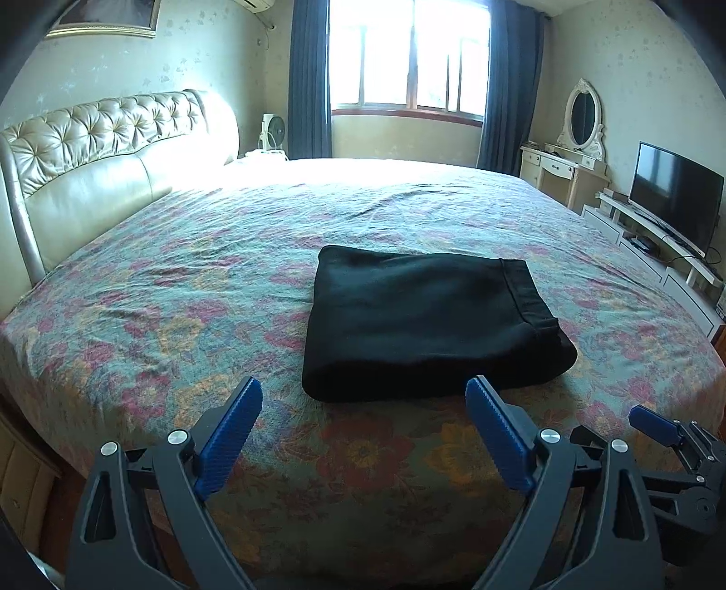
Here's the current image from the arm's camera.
What distance separates the spot at pixel (239,198) from the camera in centimetres?
Answer: About 84.0 cm from the camera.
What distance separates the spot at pixel (141,219) from the camera in centimetres?
Answer: About 72.3 cm from the camera.
What distance separates the spot at pixel (375,81) from the camera in centimetres?
Answer: About 256.0 cm from the camera.
What distance separates the spot at pixel (312,92) from the camera in centimetres?
Answer: About 239.8 cm from the camera.
What distance separates the spot at pixel (459,228) from the camera in centimetres?
Answer: About 63.8 cm from the camera.
What distance separates the spot at pixel (542,225) from the camera in centimetres?
Answer: About 73.9 cm from the camera.
More than 41 cm between the camera and the spot at pixel (260,229)? Write 1 for yes and 0 for no.
Answer: 1
